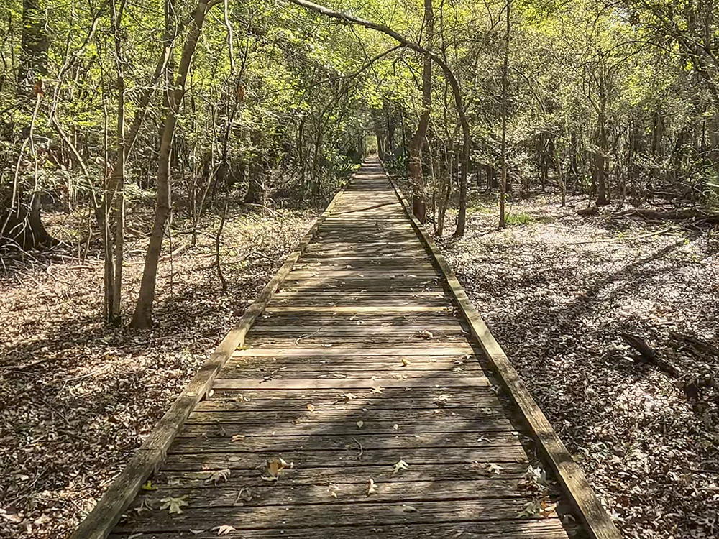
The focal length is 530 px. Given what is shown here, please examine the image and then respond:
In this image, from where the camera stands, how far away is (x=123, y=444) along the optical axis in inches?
181

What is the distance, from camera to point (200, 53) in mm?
9242

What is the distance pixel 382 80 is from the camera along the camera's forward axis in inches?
496

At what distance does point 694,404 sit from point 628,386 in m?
0.60

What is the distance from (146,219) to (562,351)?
12.0m

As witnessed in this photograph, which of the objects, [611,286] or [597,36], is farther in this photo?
[597,36]

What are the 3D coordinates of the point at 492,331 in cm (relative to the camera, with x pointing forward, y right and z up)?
(703, 177, -83)

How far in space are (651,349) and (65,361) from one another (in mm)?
6742

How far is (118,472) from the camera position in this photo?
4.16m

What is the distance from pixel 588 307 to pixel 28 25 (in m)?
10.3

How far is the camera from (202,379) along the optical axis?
12.7 feet

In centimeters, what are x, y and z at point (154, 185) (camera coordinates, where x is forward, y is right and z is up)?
(1814, -705, 288)

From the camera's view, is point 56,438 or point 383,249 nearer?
point 56,438

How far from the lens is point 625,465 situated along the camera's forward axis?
4270mm

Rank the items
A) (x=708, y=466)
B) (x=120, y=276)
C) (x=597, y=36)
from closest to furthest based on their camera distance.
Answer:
(x=708, y=466) → (x=120, y=276) → (x=597, y=36)

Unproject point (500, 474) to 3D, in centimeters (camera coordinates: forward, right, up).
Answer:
(287, 77, -112)

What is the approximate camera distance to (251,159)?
54.0 feet

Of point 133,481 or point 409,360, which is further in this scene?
point 409,360

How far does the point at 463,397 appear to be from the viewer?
12.4 ft

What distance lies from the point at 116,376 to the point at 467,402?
3.96 metres

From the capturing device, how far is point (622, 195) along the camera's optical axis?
56.7 ft

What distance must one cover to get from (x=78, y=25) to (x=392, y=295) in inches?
230

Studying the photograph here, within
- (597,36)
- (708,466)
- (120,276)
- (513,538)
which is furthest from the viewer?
(597,36)
